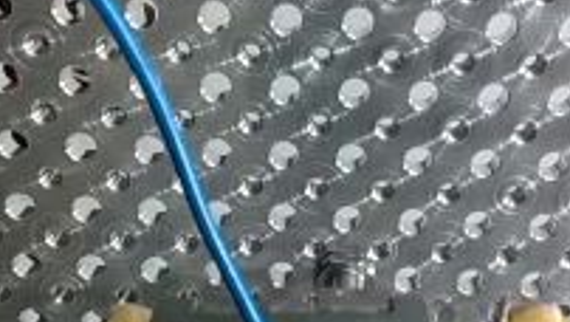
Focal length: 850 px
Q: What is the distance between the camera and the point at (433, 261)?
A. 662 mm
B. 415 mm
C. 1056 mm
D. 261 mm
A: D. 261 mm
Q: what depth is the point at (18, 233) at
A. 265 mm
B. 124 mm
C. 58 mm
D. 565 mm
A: A. 265 mm
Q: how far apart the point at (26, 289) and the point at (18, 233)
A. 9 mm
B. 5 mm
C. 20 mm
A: C. 20 mm
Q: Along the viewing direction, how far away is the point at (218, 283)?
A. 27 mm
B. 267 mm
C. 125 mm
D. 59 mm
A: B. 267 mm
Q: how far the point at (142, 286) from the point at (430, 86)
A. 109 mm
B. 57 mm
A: A. 109 mm
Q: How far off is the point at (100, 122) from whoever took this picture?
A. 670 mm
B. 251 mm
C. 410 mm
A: B. 251 mm
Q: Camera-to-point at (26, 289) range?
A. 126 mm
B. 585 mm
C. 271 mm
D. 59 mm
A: C. 271 mm
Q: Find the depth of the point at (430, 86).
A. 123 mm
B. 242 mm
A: B. 242 mm
